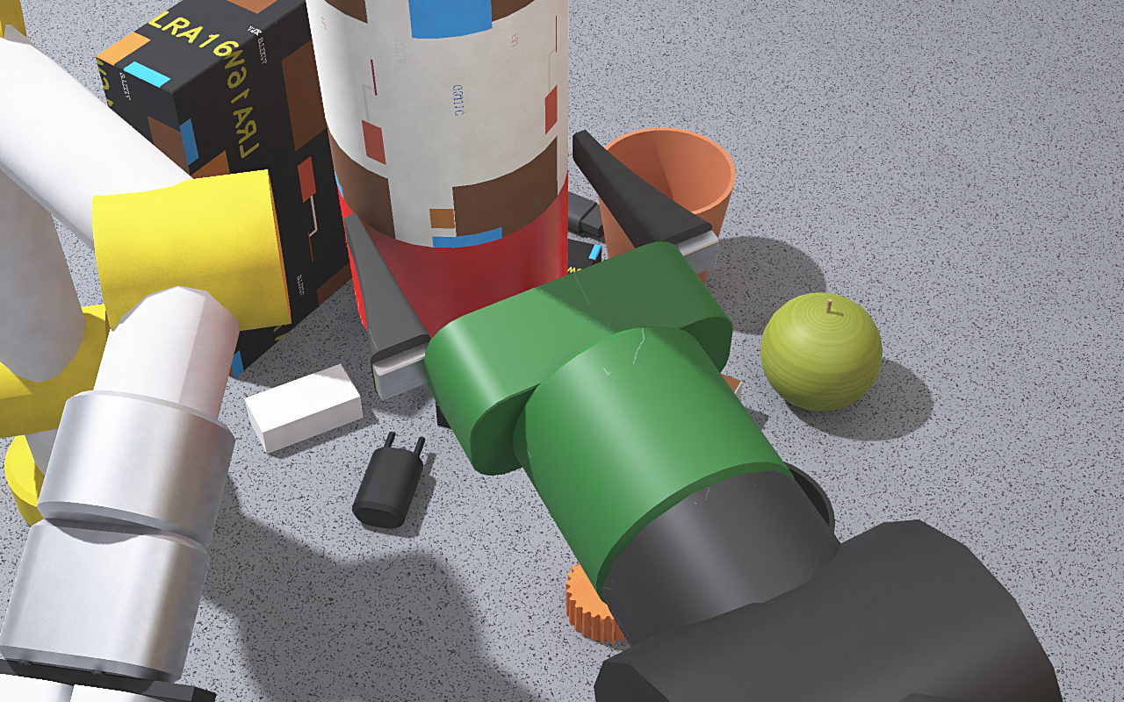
the depth at the plug @ (389, 485)?
Options: 52.0 inches | 75.5 inches | 24.7 inches | 35.8 inches
Answer: 35.8 inches
Point (89, 316) — depth?
Options: 33.5 inches | 15.9 inches
Answer: 33.5 inches
Which is closer to where the photo was taken from, the bottle @ (450, 142) or point (637, 166)?
Options: the bottle @ (450, 142) | point (637, 166)
Answer: the bottle @ (450, 142)
Tell me the distance between the camera and the box @ (304, 408).
Options: 37.6 inches | 138.7 inches | 72.2 inches
Answer: 37.6 inches
How far back from the lens is point (65, 661)?
Options: 11.1 inches | 23.0 inches
Answer: 23.0 inches
How much distance separates the camera from point (771, 376)?
Options: 58.2 inches | 37.8 inches
Answer: 37.8 inches
Depth of point (171, 0) from the viewer?
Options: 77.4 inches | 51.2 inches | 33.8 inches
Answer: 51.2 inches
Determine whether point (402, 505) or point (572, 176) is closer to the camera.
Options: point (402, 505) | point (572, 176)
Answer: point (402, 505)
